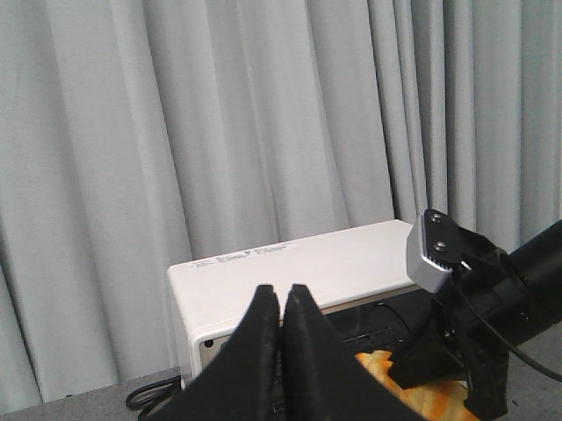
Measured from the camera, the surface at (522, 188) is 929 millimeters away.
The range from the camera to the surface at (40, 294) is 607 millimeters.
Seen from the camera, the surface at (316, 292) lies at a depth of 438 millimeters.
How much farther the surface at (33, 150) is than the surface at (465, 260) from the camera: 283 millimeters.
The surface at (68, 56) is at a depth of 599 millimeters.
The 3D distance between the surface at (68, 56) and the surface at (88, 90) comes to 50 millimeters.
The surface at (88, 90) is at a depth of 613 millimeters.
